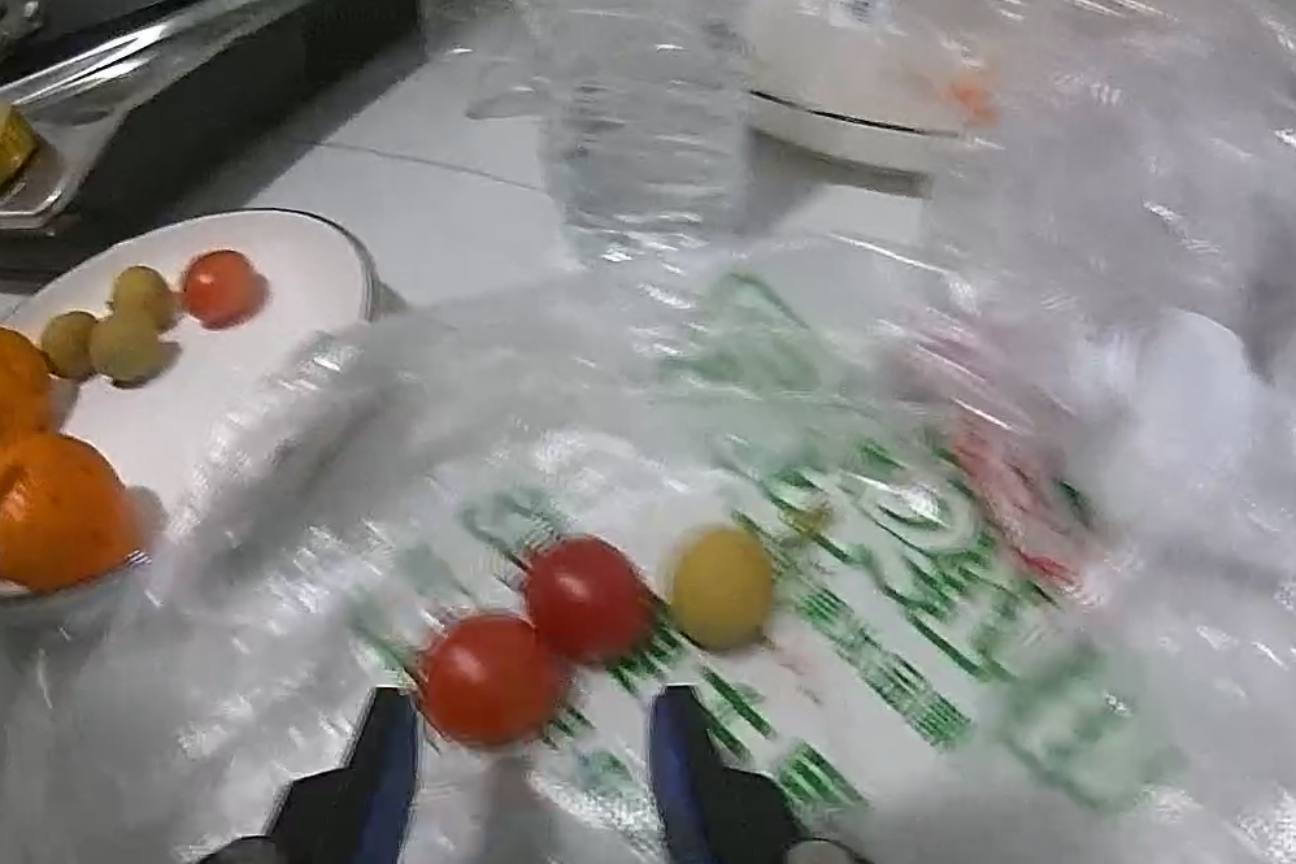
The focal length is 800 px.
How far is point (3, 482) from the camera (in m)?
0.168
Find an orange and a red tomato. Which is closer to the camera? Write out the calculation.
Orange: at (56, 500), depth ≈ 17.0 cm
Red tomato: at (488, 677), depth ≈ 15.0 cm
Compare the depths: 15.0 < 17.0
Closer to the camera: red tomato
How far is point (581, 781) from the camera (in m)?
0.155
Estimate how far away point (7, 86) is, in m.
0.320
